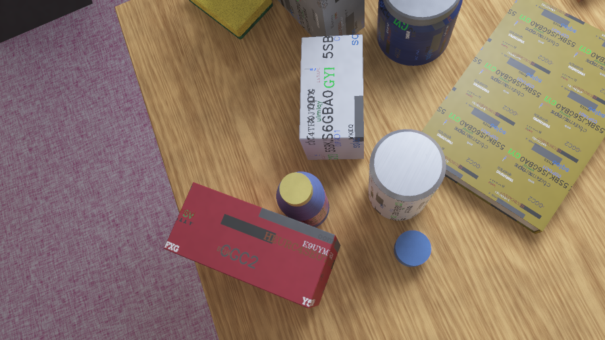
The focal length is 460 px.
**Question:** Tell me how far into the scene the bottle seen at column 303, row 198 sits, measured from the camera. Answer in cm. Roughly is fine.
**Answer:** The bottle seen at column 303, row 198 sits 43 cm from the camera.

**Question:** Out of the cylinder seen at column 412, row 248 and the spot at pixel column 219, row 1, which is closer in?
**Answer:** Between the spot at pixel column 219, row 1 and the cylinder seen at column 412, row 248, the nearer to the camera turns out to be the cylinder seen at column 412, row 248.

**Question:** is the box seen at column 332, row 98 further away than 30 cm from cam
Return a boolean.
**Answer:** True

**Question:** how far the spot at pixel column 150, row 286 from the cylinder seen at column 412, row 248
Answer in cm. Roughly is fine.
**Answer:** The distance separating the spot at pixel column 150, row 286 and the cylinder seen at column 412, row 248 is roughly 114 cm.

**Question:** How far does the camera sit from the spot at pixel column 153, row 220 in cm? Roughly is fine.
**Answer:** The depth of the spot at pixel column 153, row 220 is 147 cm.

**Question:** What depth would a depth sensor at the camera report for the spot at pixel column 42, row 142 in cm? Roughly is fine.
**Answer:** The spot at pixel column 42, row 142 has a depth from the camera of 160 cm.

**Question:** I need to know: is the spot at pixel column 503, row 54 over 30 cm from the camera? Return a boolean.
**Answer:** True

